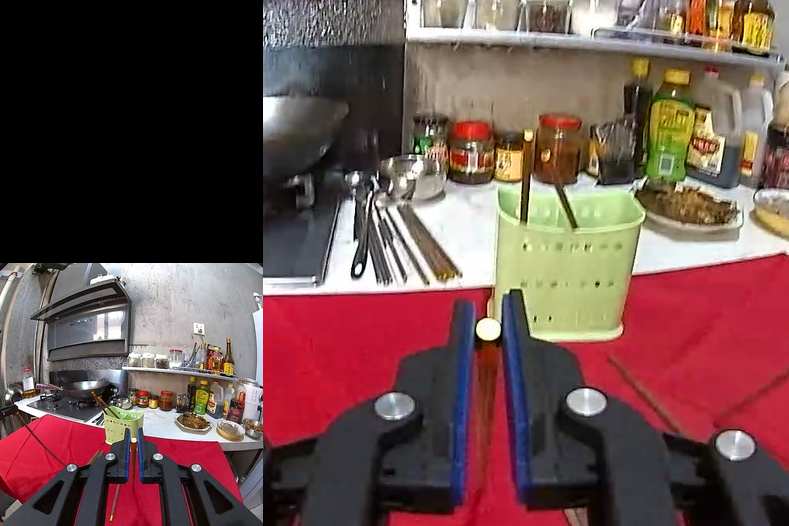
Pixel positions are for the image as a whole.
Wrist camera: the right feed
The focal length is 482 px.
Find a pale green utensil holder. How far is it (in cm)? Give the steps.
Location: (565, 263)
Opposite edges: (495, 257), (633, 268)
Size in the image = √((633 − 495)² + (268 − 257)²) = 138 px
Physical size ≈ 13.4 cm
Distance = focal length × physical size ÷ size in the image = 482 × 13.4 ÷ 138 = 46.8 cm
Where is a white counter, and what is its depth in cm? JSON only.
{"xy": [679, 253], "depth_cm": 66.6}
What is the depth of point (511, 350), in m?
0.10
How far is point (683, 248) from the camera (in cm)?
68.5
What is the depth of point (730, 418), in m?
0.35
